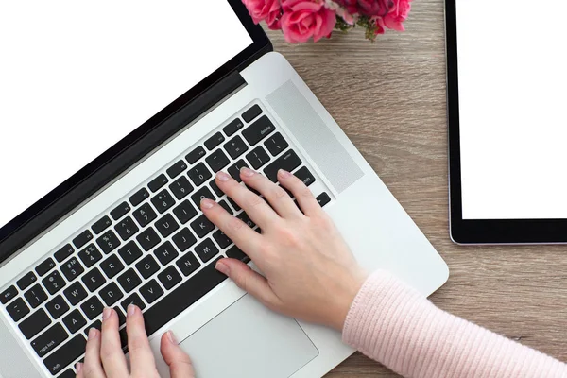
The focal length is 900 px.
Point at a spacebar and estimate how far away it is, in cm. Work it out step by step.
Location: (182, 298)
Endpoints: (146, 326), (219, 259)
Size in pixels = √((219 − 146)² + (326 − 259)²) = 99 px
Actual size ≈ 8.3 cm
Distance = focal length × actual size / size in pixels = 900 × 8.3 / 99 = 75.5 cm
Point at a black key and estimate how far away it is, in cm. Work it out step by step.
Location: (283, 164)
Endpoints: (266, 175), (298, 156)
Size in pixels = √((298 − 266)² + (175 − 156)²) = 37 px
Actual size ≈ 3.2 cm
Distance = focal length × actual size / size in pixels = 900 × 3.2 / 37 = 77.8 cm
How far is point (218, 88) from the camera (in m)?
0.764
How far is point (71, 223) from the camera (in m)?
0.764
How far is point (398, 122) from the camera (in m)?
0.797
